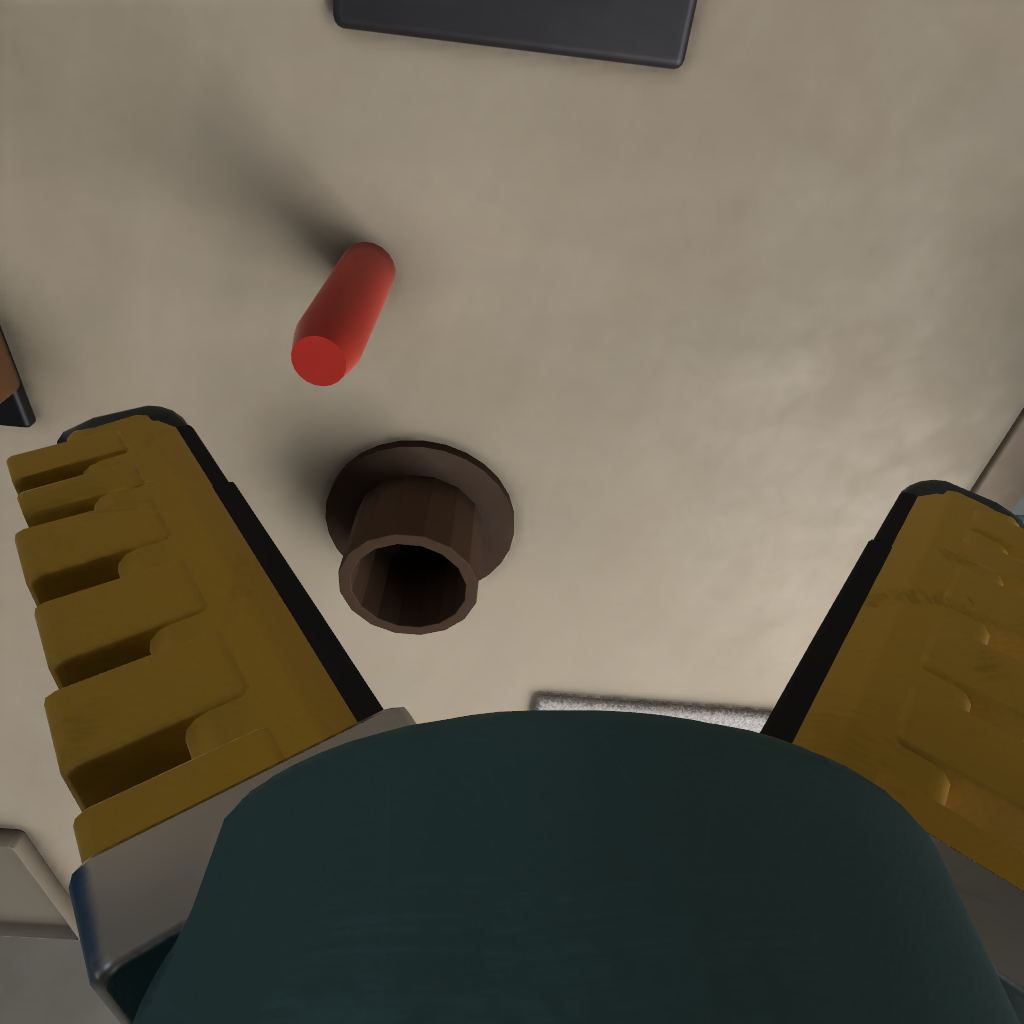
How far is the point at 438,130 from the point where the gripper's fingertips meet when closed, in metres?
0.337

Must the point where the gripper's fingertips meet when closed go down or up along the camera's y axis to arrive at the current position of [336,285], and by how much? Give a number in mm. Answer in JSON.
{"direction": "up", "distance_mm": 119}

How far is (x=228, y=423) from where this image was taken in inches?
19.46

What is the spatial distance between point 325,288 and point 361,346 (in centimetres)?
4.5

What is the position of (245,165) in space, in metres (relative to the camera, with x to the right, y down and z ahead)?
(-0.153, -0.199, 0.388)

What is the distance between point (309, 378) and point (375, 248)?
126mm

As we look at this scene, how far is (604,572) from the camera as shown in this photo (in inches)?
22.85

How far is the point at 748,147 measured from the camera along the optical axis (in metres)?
0.379

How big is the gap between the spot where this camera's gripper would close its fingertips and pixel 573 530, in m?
0.436

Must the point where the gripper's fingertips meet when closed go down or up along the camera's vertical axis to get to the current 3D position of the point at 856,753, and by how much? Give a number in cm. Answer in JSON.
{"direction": "down", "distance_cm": 2.3}

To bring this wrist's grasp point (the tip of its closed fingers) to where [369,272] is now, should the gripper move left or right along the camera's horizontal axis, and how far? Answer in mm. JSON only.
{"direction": "left", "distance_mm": 86}

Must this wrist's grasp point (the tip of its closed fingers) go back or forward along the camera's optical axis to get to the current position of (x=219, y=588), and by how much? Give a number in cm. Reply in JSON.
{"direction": "back", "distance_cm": 4.3}

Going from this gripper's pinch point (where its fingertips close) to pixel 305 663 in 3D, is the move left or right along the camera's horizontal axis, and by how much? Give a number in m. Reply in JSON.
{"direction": "left", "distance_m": 0.027}

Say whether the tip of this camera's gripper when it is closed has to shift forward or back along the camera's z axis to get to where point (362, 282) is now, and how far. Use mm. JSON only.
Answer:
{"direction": "forward", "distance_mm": 248}

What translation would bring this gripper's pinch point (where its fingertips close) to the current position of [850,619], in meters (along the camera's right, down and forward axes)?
(0.037, 0.012, -0.034)

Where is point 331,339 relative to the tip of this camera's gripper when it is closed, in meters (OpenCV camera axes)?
(-0.090, -0.081, 0.198)

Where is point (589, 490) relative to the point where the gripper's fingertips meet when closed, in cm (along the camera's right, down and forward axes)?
(5.5, -1.8, 40.9)

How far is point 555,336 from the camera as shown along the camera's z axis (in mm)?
449

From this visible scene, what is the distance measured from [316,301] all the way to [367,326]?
27 millimetres

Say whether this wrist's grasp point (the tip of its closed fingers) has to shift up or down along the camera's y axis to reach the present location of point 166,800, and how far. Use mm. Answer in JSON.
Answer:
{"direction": "down", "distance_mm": 23}
